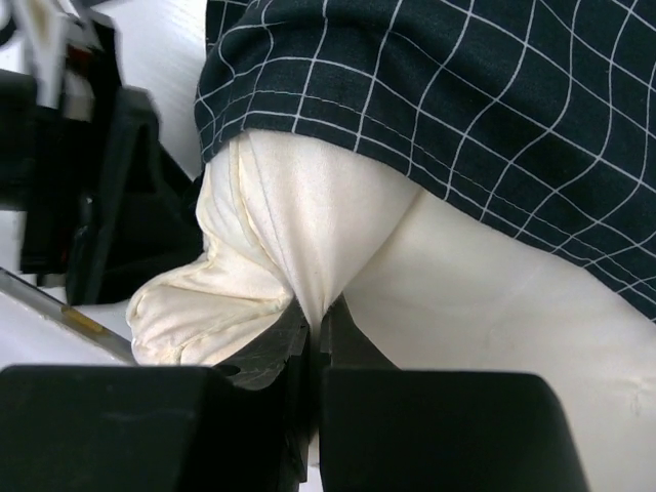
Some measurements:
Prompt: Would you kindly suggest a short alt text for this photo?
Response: Gripper pinching cream fabric beside dark checked cloth

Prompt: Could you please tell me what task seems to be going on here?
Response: Putting a cover on a pillow

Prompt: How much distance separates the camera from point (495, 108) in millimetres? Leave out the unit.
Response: 181

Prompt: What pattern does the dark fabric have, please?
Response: A grid of thin white lines

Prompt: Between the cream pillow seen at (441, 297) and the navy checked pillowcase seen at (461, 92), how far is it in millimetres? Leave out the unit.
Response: 107

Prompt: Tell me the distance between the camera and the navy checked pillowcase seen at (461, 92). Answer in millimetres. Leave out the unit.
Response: 176

